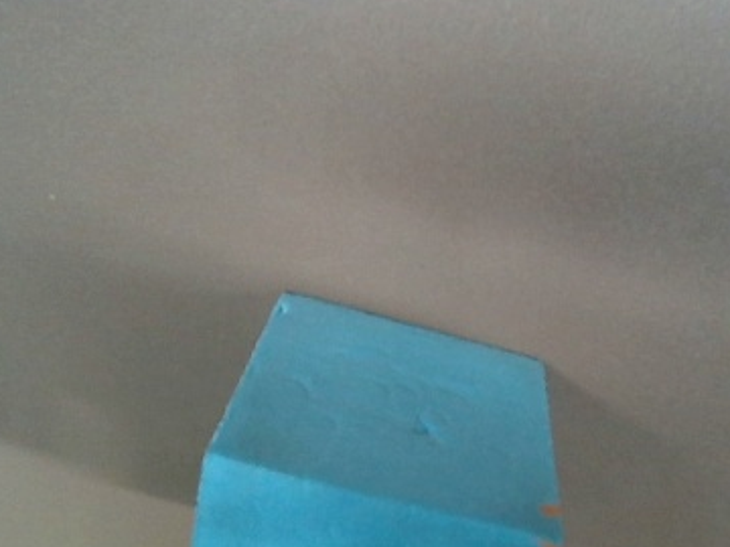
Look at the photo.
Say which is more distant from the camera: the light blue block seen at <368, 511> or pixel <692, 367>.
It would be pixel <692, 367>.

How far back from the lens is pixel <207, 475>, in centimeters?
It's about 12.9 centimeters away.

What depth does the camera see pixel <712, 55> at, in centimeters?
14.6 centimeters.

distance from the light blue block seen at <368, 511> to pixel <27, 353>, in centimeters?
About 10.7 centimeters apart.

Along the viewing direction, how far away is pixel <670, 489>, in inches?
Roughly 7.5 inches.

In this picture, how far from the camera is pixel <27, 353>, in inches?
I'd estimate 7.7 inches.

